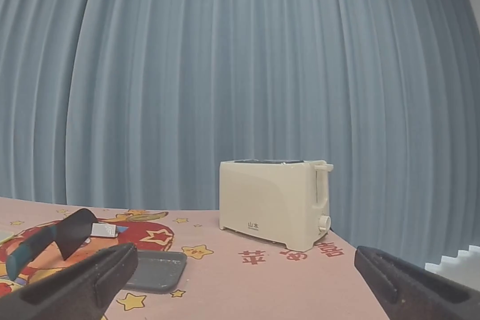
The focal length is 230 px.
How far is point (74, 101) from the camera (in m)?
1.101
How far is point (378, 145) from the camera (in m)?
1.310
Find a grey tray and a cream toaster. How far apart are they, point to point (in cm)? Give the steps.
Grey tray: pixel (158, 271), depth ≈ 30.3 cm
Cream toaster: pixel (276, 215), depth ≈ 41.7 cm
Offset in the image plane ≈ 19.4 cm
Depth offset = 41.7 - 30.3 = 11.4 cm
Distance = sqrt(offset in the image plane^2 + depth offset^2) = sqrt(19.4^2 + 11.4^2) = 22.5 cm
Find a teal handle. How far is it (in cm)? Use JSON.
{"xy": [49, 237], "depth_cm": 26.9}
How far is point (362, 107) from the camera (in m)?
1.318
